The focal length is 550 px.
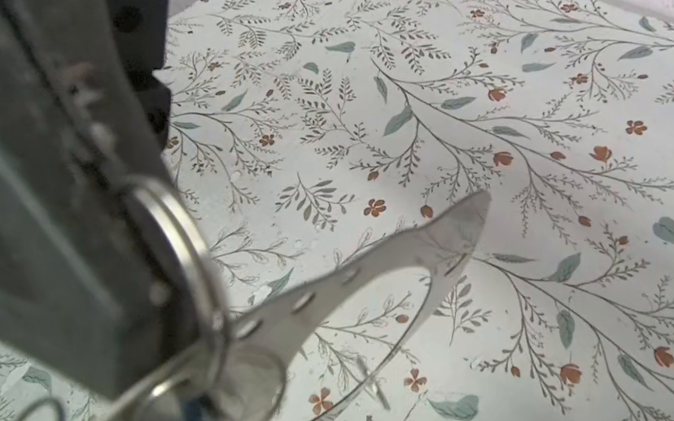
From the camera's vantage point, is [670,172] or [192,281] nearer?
[192,281]

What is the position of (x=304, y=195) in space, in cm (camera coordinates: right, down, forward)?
(-2.1, -1.2, 43.1)

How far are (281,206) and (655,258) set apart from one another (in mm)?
268

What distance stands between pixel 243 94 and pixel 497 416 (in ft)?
1.185

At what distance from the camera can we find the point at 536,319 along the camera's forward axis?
1.053 feet

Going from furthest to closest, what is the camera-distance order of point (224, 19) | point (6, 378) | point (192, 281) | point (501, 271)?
point (224, 19), point (6, 378), point (501, 271), point (192, 281)

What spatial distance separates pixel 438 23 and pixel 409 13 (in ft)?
0.130

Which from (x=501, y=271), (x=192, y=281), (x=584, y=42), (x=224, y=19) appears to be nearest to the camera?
(x=192, y=281)

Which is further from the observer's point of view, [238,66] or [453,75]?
[238,66]

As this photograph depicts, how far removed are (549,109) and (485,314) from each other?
0.189 m

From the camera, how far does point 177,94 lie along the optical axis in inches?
21.88

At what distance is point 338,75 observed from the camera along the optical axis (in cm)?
52.2

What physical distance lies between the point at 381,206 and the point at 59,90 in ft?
1.129

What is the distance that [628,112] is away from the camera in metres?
0.406

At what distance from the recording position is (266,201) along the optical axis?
43.7 centimetres

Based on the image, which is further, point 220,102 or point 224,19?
point 224,19

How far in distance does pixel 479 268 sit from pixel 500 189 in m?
0.067

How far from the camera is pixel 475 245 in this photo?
36.3 cm

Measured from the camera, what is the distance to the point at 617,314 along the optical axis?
12.17 inches

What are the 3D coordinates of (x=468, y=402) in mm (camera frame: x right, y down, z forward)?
(75, 99, 303)

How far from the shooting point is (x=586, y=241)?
345mm

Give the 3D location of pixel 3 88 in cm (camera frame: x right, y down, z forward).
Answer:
(-3.6, -1.3, 6.7)

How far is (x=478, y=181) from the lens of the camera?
1.308 feet
